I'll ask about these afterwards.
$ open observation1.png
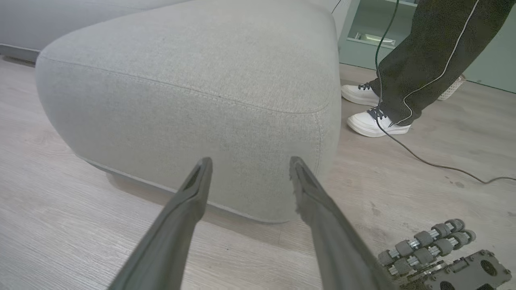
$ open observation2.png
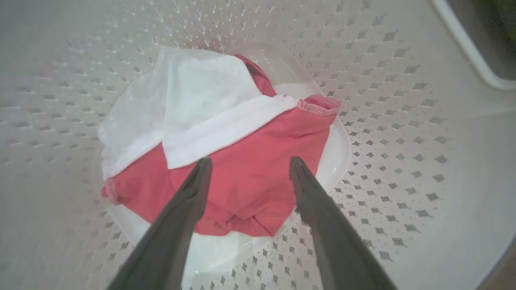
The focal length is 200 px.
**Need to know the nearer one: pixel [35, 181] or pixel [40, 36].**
pixel [40, 36]

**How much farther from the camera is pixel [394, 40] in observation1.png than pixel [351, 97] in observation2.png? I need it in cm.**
116 centimeters

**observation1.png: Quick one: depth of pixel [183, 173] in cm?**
34 centimeters

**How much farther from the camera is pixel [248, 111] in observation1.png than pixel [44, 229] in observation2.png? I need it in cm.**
12 centimeters

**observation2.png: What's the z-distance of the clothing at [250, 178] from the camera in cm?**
18 centimeters

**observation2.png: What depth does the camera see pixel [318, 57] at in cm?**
16 centimeters

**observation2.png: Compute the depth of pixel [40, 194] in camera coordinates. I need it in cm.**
14 centimeters

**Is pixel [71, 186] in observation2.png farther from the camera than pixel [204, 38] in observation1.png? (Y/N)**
N

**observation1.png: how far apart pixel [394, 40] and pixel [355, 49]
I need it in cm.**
26 centimeters

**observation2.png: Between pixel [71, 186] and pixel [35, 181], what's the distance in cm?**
3 centimeters

